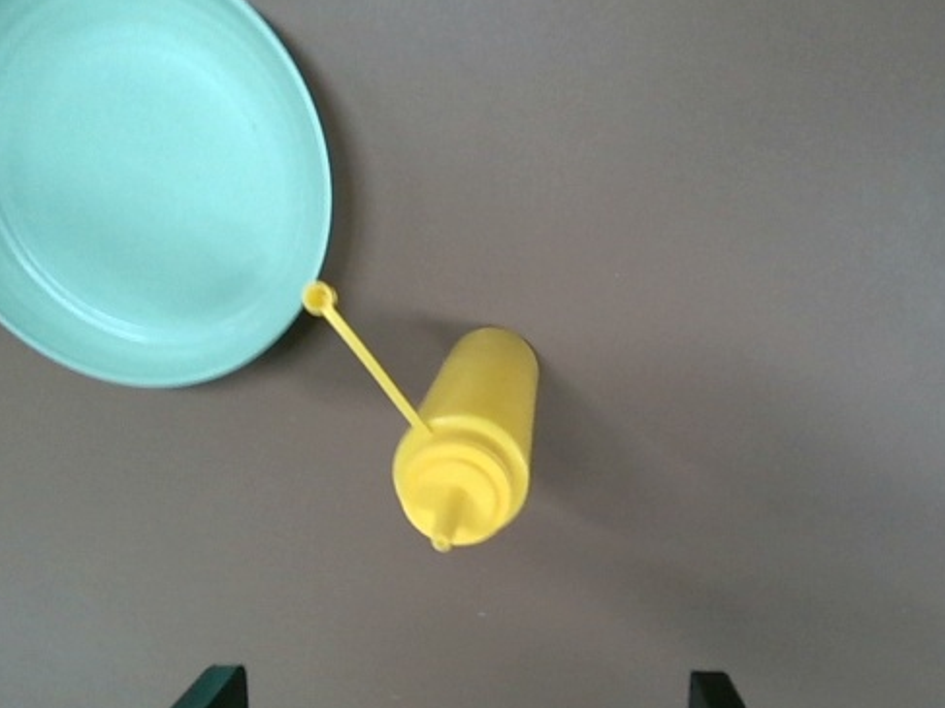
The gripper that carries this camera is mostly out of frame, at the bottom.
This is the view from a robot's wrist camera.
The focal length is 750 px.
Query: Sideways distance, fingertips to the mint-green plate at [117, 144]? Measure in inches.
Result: 7.2 left
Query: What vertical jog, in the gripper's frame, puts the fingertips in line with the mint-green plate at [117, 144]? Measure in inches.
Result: 6.5 up
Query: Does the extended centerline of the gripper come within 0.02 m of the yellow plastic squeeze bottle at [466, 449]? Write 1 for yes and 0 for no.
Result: 0
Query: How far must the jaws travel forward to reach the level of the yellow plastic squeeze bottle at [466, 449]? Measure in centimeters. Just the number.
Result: 8.9
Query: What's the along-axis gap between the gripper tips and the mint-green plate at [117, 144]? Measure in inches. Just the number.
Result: 8.6
